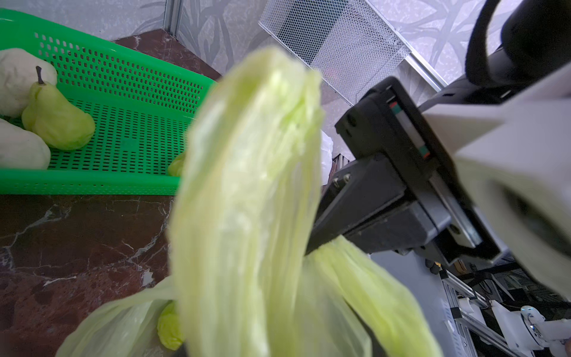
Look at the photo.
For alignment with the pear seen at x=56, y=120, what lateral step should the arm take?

My estimate is 32 centimetres to the left.

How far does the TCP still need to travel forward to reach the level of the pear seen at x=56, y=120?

Still 22 centimetres.

